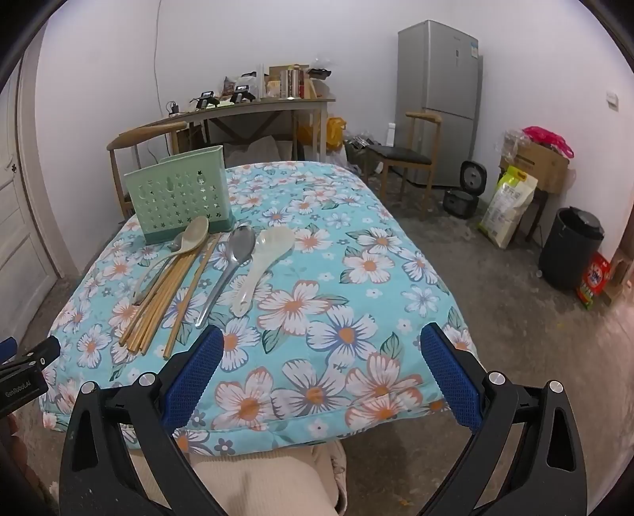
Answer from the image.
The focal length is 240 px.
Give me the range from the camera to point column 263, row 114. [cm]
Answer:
about 177.9cm
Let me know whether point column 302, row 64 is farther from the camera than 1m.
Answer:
yes
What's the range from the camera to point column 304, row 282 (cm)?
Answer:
about 28.7cm
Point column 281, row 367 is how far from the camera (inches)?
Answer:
about 8.0in
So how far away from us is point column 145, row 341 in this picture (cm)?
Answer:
about 20.1cm
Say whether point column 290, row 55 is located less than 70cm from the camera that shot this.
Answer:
no
